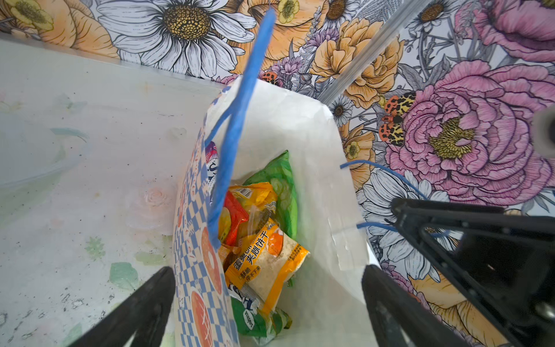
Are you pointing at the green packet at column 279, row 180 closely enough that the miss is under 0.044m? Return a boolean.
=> False
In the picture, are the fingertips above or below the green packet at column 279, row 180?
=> Below
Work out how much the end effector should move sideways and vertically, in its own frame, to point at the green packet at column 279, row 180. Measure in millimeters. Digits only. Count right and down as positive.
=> 21, 98
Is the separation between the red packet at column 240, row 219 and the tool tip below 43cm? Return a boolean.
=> True
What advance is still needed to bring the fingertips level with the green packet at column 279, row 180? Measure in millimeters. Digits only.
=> 256
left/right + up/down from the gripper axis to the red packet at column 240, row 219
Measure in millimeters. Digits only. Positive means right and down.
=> -44, 119
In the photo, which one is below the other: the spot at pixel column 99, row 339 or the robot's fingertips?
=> The spot at pixel column 99, row 339
